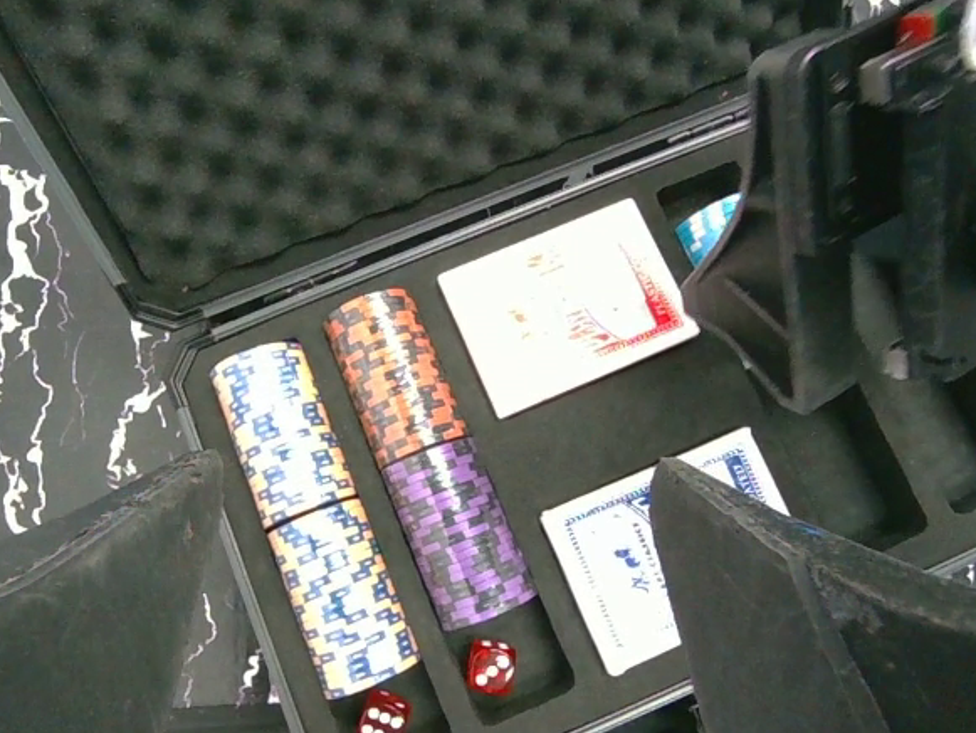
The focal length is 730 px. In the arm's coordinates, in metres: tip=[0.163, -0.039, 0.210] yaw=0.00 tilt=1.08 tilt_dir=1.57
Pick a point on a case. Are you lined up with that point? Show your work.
Case: pixel (924, 468)
Going straight down, the gripper lands at: (435, 503)
Gap right in the picture: about 0.199 m
Gap up in the picture: about 0.016 m
Picture right, in the arm's axes = (cos(yaw), sin(yaw)) = (cos(0.00), sin(0.00)) = (1.000, 0.000)
Picture up, in the arm's axes = (-sin(yaw), cos(yaw)) = (0.000, 1.000)
Move = gap right * picture right + gap up * picture up = 0.199 * (1.000, 0.000) + 0.016 * (0.000, 1.000) = (0.199, 0.016) m
Goal = tip + move = (0.163, -0.039) + (0.199, 0.016) = (0.362, -0.023) m
Length of the move = sqrt(0.199^2 + 0.016^2) = 0.200 m
Lined up (within 0.02 m)? 0.200 >= 0.02, so no
